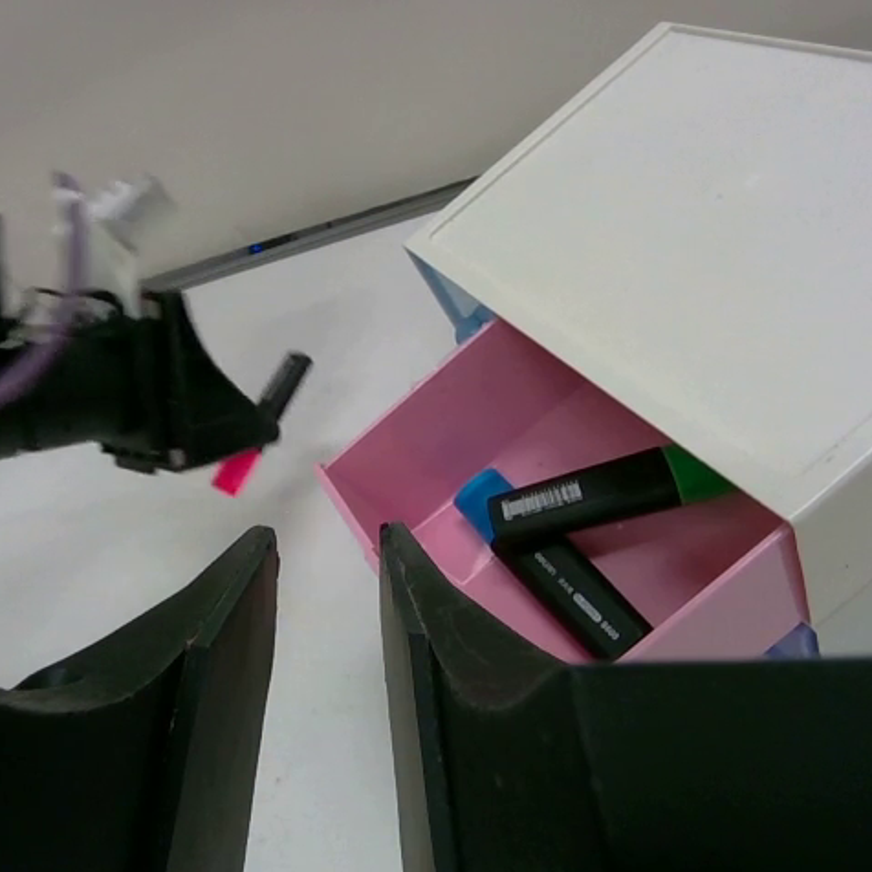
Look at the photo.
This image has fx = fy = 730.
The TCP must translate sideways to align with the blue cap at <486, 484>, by 0.066 m right.
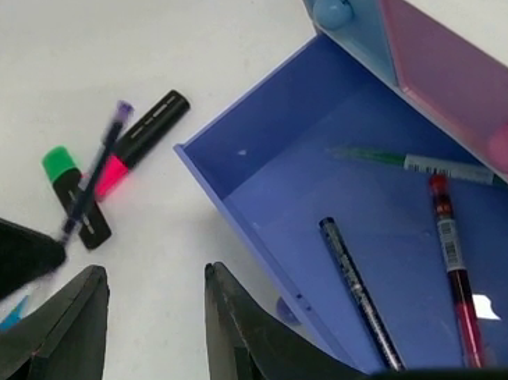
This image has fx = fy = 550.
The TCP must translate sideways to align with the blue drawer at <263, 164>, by 0.068 m right.
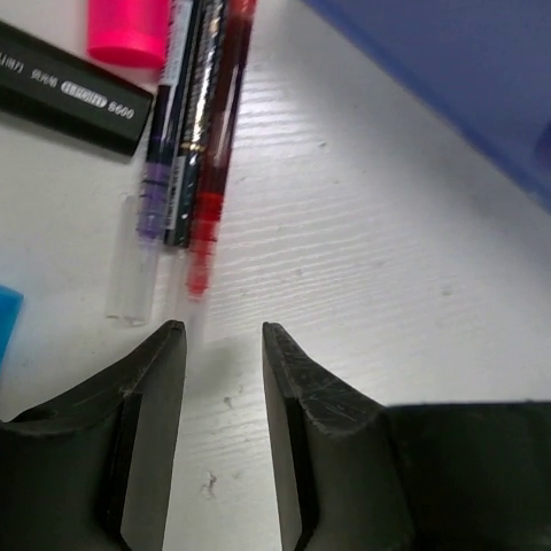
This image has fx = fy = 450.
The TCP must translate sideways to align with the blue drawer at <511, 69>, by 0.095 m right.
